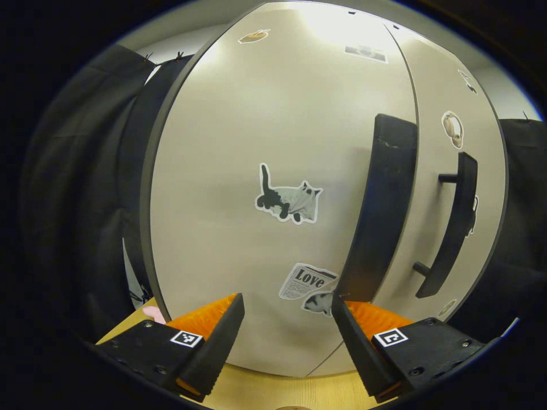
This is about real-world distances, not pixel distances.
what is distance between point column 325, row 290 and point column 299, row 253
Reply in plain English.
A string stretched from point column 325, row 290 to point column 299, row 253 would measure 2.1 in.

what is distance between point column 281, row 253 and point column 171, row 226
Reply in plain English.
A string stretched from point column 281, row 253 to point column 171, row 226 would measure 4.2 in.

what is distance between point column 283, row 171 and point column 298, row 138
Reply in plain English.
A string stretched from point column 283, row 171 to point column 298, row 138 would measure 1.3 in.

